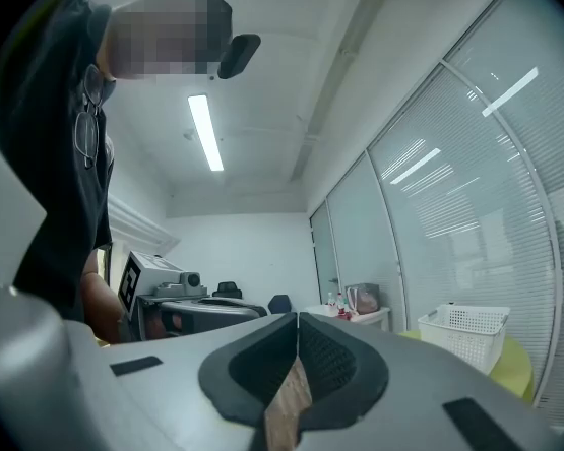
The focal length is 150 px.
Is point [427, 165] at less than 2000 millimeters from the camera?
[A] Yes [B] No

A

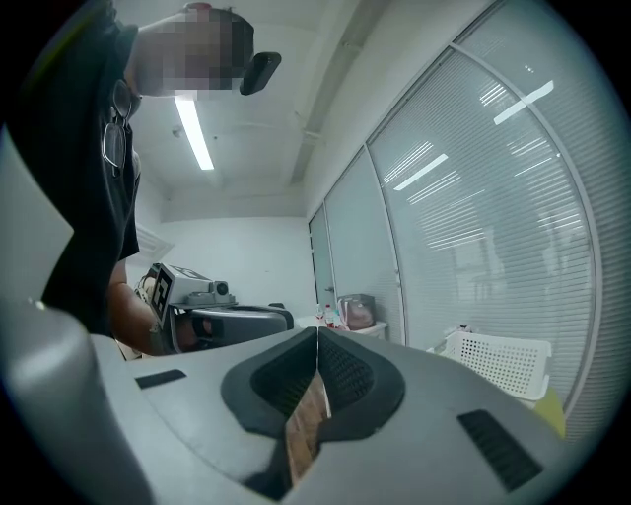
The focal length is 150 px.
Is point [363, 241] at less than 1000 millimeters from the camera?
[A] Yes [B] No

B

